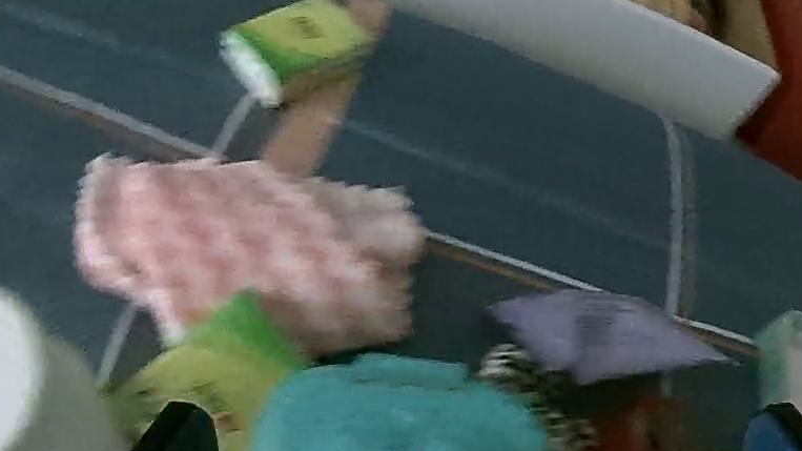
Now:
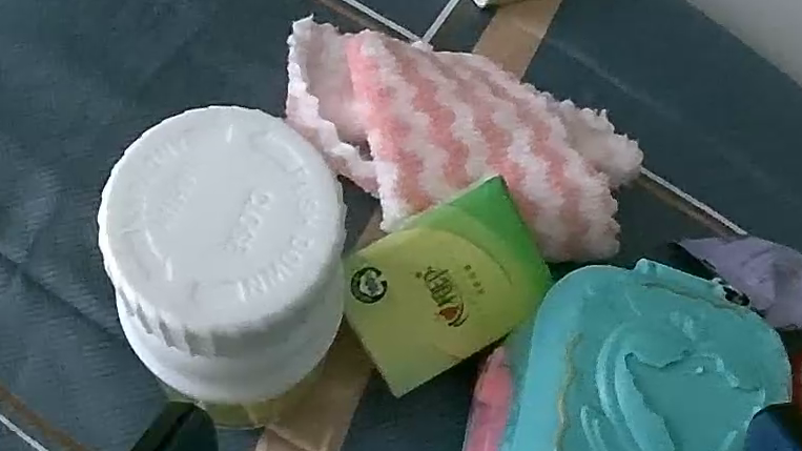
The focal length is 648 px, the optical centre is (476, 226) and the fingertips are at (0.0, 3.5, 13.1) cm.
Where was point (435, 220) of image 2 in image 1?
[198, 337]
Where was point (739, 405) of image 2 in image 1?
out of view
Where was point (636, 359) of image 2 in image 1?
out of view
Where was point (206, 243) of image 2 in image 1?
out of view
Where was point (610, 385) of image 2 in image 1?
out of view
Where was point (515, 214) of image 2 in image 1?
[270, 321]
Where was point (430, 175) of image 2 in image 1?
[200, 293]
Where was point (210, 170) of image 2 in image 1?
out of view
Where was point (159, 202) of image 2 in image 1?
out of view
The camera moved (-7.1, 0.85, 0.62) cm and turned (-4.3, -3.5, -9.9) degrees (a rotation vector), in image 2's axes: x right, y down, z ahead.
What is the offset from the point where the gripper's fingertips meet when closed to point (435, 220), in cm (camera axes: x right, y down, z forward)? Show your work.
In image 1: (198, 337)
Lens distortion: too large to triangulate
Estimated depth: about 19.8 cm
Right of the camera = (x - centre x) * depth / focal length = (435 - 476) * 19.8 / 648 = -1.3 cm
Down from the camera = (y - centre y) * depth / focal length = (220 - 226) * 19.8 / 648 = -0.2 cm
Offset = (right, down, depth) - fingertips = (-1.3, -0.2, 19.8) - (0.0, 3.5, 13.1) = (-1.3, -3.7, 6.7) cm
Between the fingers? no
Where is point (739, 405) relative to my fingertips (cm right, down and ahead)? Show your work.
In image 1: out of view, so can't triangulate
Estimated depth: about 15.6 cm
Right of the camera: about 6.9 cm
Down from the camera: about 4.7 cm
Offset = (right, down, depth) - fingertips = (6.9, 4.7, 15.6) - (0.0, 3.5, 13.1) = (6.9, 1.2, 2.5) cm
Between the fingers? no
